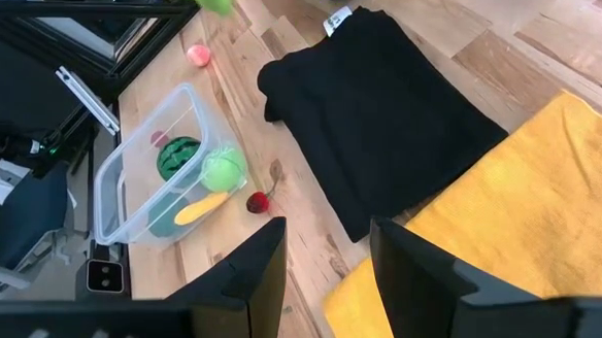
The distance from the camera to the spot at pixel (95, 104) is 621mm.
The distance from the camera to the spot at pixel (126, 204) is 401mm.
The distance from the camera to the spot at pixel (359, 171) is 289mm.
The distance from the camera to the spot at pixel (3, 189) is 1729mm.
